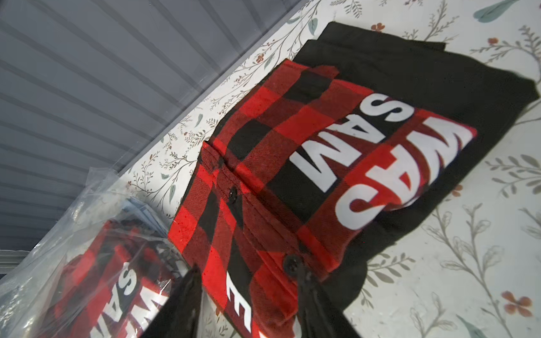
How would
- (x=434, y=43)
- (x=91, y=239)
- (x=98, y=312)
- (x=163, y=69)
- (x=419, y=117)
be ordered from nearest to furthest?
(x=419, y=117) < (x=434, y=43) < (x=98, y=312) < (x=91, y=239) < (x=163, y=69)

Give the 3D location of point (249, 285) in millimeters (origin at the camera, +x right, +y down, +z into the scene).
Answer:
(-16, 76, 155)

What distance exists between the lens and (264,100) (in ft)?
0.80

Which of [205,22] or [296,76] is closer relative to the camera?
[296,76]

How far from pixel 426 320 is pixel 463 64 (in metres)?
0.20

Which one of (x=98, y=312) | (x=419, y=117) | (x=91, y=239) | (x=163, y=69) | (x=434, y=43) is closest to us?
(x=419, y=117)

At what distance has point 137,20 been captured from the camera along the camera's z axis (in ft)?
1.00

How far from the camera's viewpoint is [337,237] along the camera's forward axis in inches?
6.20

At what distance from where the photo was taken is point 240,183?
7.86 inches

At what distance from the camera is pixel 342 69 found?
0.26 m

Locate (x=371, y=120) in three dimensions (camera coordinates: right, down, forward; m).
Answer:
(0.081, -0.038, 0.181)

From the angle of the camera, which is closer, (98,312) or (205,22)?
(98,312)

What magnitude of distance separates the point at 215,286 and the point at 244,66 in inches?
12.89

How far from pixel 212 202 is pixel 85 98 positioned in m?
0.34

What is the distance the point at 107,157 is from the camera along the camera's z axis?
46.5 centimetres

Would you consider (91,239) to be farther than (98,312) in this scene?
Yes

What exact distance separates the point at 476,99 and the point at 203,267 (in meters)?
0.28

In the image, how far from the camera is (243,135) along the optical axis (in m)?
0.23

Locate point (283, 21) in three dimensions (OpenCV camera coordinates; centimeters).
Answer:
(2.2, -24.2, 36.7)

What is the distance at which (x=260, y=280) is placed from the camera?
5.98 inches

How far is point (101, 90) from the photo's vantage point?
35.5 cm

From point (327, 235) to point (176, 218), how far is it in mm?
196

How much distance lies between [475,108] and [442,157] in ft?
0.25
